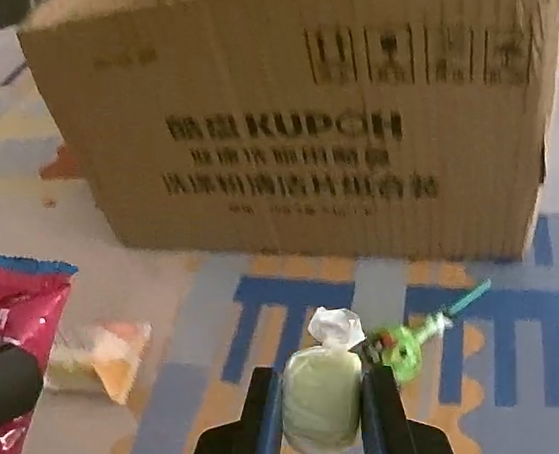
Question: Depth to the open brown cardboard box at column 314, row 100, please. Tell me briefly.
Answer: 0.204 m.

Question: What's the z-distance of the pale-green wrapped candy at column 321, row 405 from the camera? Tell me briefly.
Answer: 0.113 m, roughly.

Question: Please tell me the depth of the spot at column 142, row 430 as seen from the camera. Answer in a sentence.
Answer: The depth is 0.228 m.

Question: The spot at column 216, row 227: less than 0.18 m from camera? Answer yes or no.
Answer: no

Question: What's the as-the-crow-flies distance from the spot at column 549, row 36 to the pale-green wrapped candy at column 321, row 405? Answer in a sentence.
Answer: That's roughly 0.143 m.

